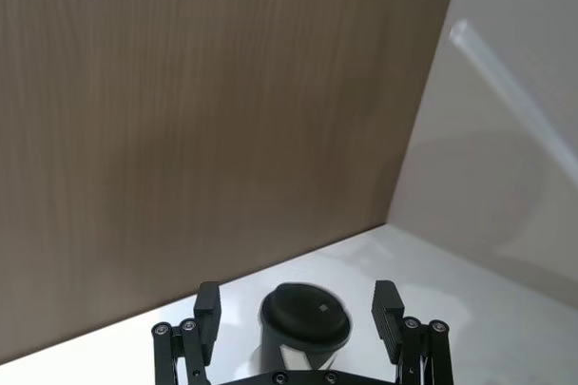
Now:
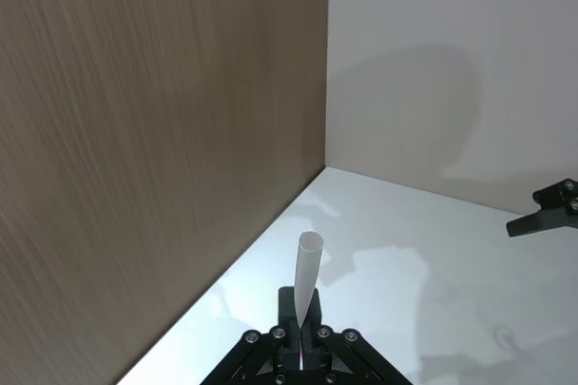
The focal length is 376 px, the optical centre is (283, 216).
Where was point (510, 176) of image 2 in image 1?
[563, 265]
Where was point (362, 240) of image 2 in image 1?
[410, 280]
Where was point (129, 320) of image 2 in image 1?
[205, 250]
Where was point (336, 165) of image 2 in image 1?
[395, 224]
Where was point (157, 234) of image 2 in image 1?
[253, 189]
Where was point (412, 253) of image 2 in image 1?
[455, 301]
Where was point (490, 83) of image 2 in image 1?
[554, 173]
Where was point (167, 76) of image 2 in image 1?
[307, 73]
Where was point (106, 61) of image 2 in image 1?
[278, 40]
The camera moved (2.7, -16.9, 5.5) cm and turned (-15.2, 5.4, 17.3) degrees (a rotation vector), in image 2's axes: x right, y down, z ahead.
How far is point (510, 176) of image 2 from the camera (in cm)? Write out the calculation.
In image 1: (563, 265)
Lens distortion: small
With the camera's turn undone = (563, 265) rotated by (15.2, -5.4, -17.3) degrees = (506, 88)
Disparity in y = 88 - 176 = -88 px
Pixels from centre = 88 - 216 = -128 px
Depth = (focal length * move down - pixels from centre * move ahead) / disparity = (376 * (-16.9) - (-128) * 5.5) / (-88) = (-6354.4 - (-704)) / (-88) = -5650.4 / (-88) = 64.2 cm
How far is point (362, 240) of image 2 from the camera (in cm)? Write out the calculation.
In image 1: (410, 280)
Lens distortion: small
With the camera's turn undone = (410, 280) rotated by (15.2, -5.4, -17.3) degrees = (370, 146)
Disparity in y = 146 - 240 = -94 px
Pixels from centre = 146 - 216 = -70 px
Depth = (focal length * move down - pixels from centre * move ahead) / disparity = (376 * (-16.9) - (-70) * 5.5) / (-94) = (-6354.4 - (-385)) / (-94) = -5969.4 / (-94) = 63.5 cm
